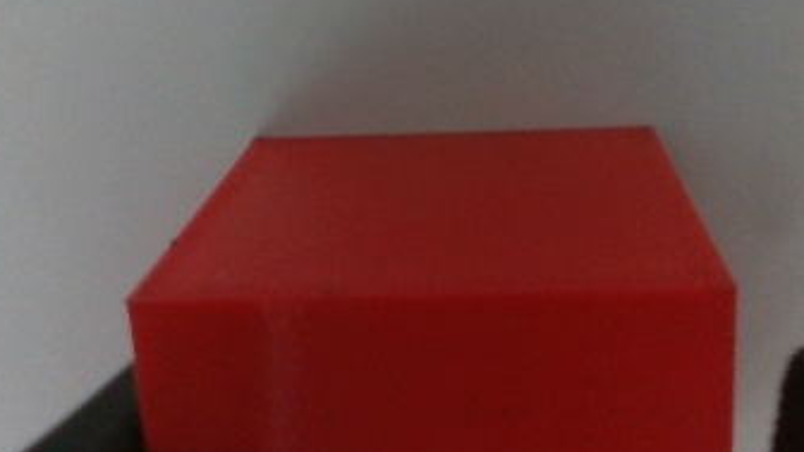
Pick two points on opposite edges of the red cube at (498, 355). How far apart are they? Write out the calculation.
True span: about 5.2 cm
Edge pixels: (135, 355), (733, 355)
Apparent span = 733 - 135 = 598 px
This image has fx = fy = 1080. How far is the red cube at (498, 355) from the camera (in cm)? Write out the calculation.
Depth = focal length * true span / apparent span = 1080 * 5.2 / 598 = 9.4 cm
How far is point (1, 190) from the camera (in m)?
0.145
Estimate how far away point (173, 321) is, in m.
0.094
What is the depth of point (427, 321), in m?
0.093
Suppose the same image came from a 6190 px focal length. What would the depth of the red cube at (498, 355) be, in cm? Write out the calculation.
Depth = focal length * true span / apparent span = 6190 * 5.2 / 598 = 53.8 cm
